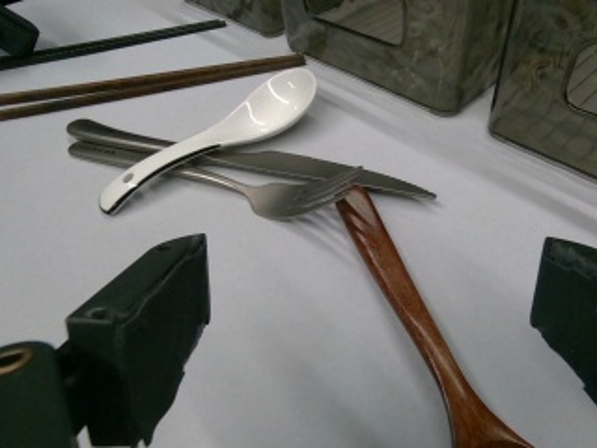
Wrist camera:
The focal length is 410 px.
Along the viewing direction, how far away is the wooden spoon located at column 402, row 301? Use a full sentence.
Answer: Looking through the camera, the wooden spoon located at column 402, row 301 is about 15.0 cm away.
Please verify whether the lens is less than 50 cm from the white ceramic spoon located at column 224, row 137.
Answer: yes
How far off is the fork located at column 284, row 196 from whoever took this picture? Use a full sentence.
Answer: The image puts the fork located at column 284, row 196 at a depth of 19.7 cm.
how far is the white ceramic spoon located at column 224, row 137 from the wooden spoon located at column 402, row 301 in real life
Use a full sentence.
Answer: Going straight from the wooden spoon located at column 402, row 301 to the white ceramic spoon located at column 224, row 137 covers 13.2 cm.
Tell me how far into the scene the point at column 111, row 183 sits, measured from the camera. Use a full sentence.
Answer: The z-distance from the camera to the point at column 111, row 183 is 21.6 cm.
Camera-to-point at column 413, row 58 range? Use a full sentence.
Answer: From the viewpoint of this photo, the point at column 413, row 58 is 21.9 cm away.
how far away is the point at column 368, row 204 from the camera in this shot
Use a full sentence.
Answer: The distance from the camera to the point at column 368, row 204 comes out to 18.3 cm.
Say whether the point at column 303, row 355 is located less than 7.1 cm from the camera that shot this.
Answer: no
